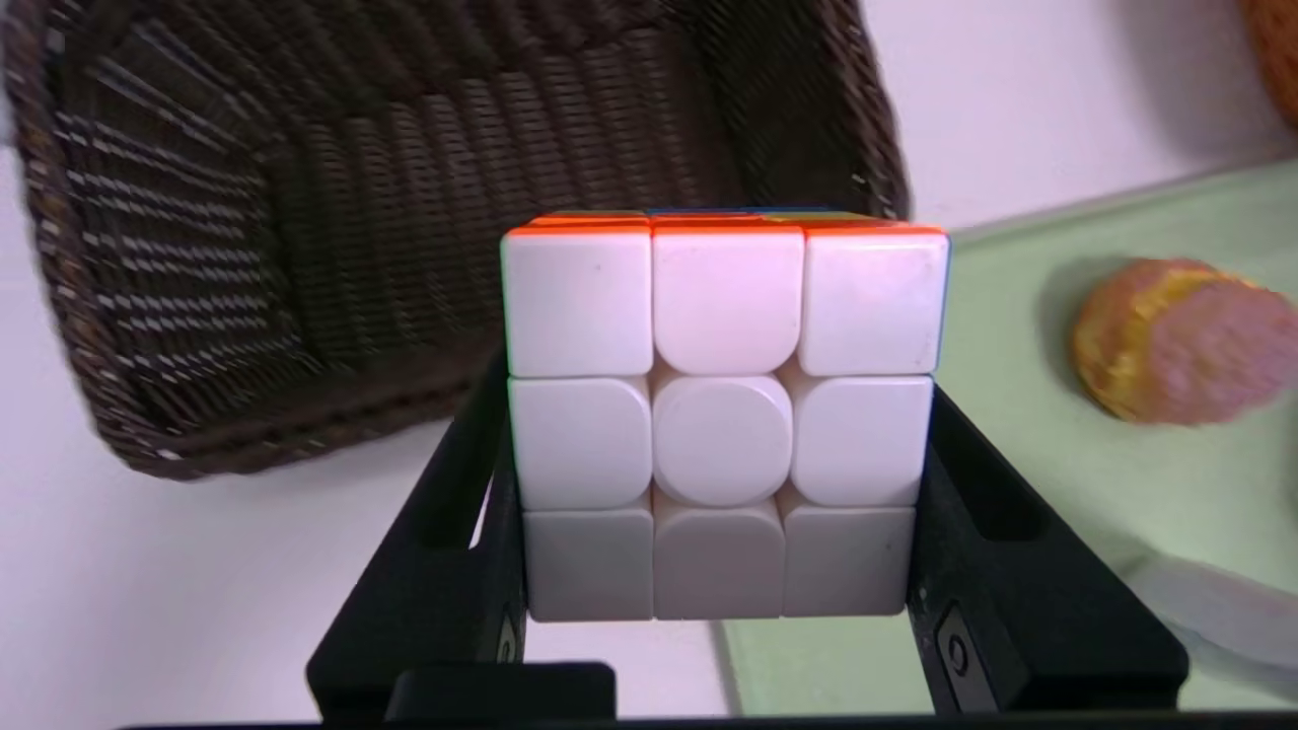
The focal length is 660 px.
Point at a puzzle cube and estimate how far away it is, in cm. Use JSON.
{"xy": [720, 440], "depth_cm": 9.7}
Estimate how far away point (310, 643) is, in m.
0.315
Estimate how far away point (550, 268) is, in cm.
8.9
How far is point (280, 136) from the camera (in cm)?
32.9
